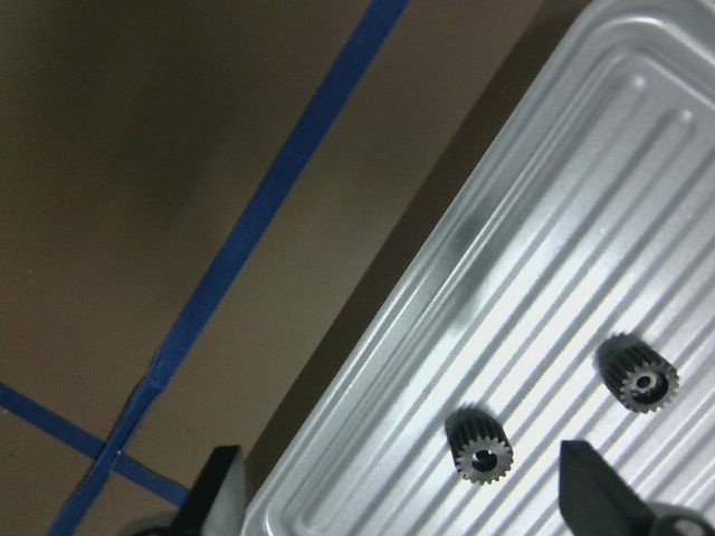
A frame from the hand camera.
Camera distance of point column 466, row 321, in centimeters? around 18.5 cm
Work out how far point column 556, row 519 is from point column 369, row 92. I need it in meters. around 0.177 m
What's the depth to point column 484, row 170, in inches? around 6.7 in
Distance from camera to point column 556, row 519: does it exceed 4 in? yes
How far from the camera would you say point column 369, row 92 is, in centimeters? around 16.8 cm
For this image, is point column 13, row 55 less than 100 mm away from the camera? no
